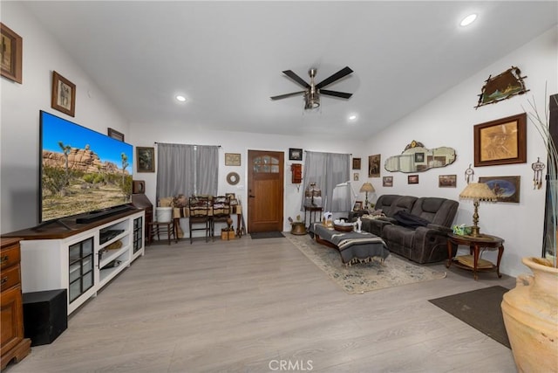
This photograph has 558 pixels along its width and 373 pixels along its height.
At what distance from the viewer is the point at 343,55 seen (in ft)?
8.71

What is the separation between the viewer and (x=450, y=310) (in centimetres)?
197

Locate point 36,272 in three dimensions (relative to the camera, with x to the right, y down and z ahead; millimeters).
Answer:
(-1957, 689, 1595)

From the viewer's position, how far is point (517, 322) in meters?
1.20

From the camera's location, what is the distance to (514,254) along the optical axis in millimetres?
2736

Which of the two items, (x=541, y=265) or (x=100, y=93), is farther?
(x=100, y=93)

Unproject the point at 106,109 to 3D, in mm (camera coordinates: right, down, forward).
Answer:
(-2818, -1256, 3238)

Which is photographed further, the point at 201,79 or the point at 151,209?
the point at 151,209

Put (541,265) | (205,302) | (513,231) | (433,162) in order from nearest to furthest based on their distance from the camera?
(541,265), (205,302), (513,231), (433,162)

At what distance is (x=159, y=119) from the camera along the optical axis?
4148mm

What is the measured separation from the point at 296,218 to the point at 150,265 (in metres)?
3.32

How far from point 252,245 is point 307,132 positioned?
120 inches

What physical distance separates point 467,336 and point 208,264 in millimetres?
2993

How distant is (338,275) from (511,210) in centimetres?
260

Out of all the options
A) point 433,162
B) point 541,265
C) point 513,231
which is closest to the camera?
point 541,265

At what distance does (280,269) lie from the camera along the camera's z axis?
289 centimetres

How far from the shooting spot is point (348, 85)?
3.27m

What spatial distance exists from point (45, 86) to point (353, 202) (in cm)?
594

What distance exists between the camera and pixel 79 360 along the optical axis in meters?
1.37

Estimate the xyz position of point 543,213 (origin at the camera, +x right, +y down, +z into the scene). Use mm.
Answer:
(3323, 339, 2484)

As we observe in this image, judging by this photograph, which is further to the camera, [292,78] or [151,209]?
[151,209]

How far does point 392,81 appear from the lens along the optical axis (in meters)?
3.28

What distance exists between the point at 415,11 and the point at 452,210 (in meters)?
2.92
